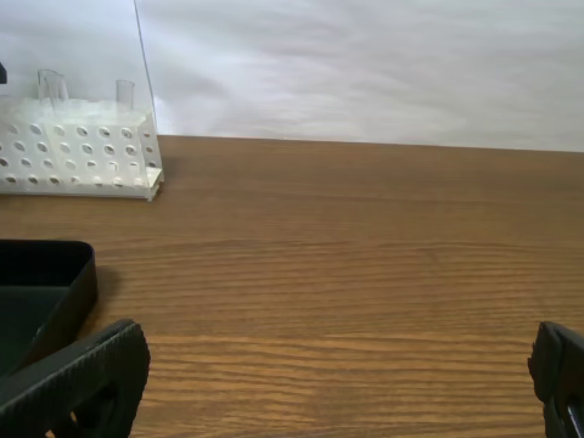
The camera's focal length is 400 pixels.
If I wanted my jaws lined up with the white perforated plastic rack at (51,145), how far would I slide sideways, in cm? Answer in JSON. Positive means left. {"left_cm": 31.6}
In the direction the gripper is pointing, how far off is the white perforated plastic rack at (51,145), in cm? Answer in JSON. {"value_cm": 29.5}
